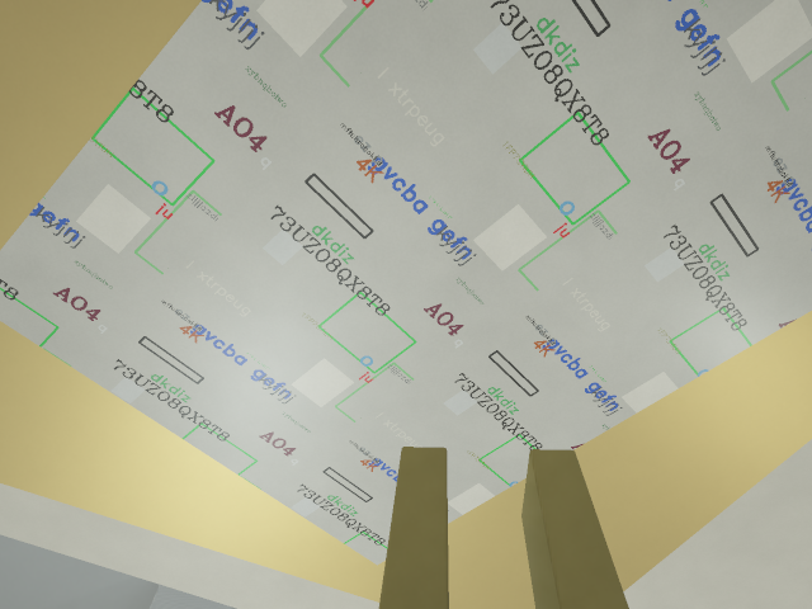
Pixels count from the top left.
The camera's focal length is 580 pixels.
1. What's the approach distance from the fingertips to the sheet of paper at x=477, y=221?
105 millimetres
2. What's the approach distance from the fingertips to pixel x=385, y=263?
105 millimetres
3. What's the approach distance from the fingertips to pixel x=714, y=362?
109 millimetres
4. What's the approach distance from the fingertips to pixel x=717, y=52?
104 millimetres
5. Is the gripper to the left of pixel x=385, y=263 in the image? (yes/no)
No
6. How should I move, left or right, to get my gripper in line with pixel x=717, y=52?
Right
